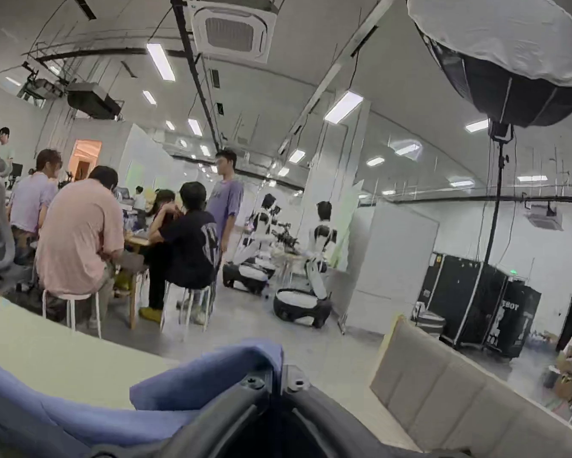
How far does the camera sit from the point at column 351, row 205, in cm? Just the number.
360.3
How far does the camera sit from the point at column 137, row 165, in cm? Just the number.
603.0
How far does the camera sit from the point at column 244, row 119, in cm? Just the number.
777.5
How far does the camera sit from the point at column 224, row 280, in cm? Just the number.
354.9
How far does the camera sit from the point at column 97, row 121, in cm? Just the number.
511.0
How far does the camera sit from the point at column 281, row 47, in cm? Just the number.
441.6
